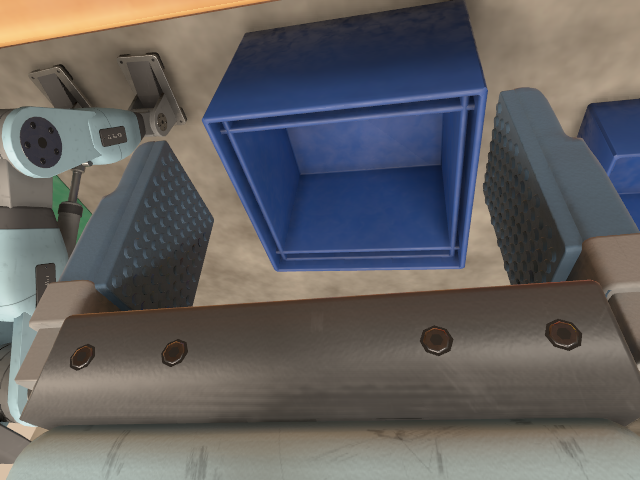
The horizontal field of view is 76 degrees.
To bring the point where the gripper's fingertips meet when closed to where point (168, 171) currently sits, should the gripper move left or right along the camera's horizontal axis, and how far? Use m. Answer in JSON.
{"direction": "left", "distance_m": 0.049}

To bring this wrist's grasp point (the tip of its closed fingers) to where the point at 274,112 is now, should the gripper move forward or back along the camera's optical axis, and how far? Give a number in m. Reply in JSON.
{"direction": "forward", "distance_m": 0.662}

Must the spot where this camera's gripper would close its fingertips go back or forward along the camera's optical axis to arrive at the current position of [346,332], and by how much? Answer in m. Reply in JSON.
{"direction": "back", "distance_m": 0.064}

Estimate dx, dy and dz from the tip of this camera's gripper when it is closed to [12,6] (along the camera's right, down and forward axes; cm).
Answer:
(-21.4, -13.6, 14.8)

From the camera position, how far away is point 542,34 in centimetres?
97.7

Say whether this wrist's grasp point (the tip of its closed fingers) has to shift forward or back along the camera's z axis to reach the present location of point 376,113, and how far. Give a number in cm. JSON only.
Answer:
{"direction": "forward", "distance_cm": 67.4}

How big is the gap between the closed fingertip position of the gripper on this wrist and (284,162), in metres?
1.132

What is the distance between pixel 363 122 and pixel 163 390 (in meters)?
1.215

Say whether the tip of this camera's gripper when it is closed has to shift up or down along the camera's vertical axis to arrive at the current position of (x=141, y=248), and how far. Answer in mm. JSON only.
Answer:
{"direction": "down", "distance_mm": 26}

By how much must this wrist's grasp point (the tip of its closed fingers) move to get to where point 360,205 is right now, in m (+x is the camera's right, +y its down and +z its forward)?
(0.121, -0.083, 1.127)

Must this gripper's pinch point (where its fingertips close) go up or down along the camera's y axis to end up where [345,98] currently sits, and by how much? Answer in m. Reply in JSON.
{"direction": "up", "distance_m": 0.243}

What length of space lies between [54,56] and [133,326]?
56.50 inches

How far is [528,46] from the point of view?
100.2 cm

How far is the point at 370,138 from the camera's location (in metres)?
1.253

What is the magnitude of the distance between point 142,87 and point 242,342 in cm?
129.7

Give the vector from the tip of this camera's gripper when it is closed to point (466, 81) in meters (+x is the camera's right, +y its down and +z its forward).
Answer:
(0.258, -0.259, 0.595)

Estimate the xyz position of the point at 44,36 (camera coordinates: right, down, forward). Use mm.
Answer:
(-199, -147, 294)

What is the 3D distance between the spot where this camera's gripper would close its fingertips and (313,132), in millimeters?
1173

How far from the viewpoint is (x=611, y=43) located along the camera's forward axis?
0.974 m

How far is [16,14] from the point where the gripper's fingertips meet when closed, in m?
0.294
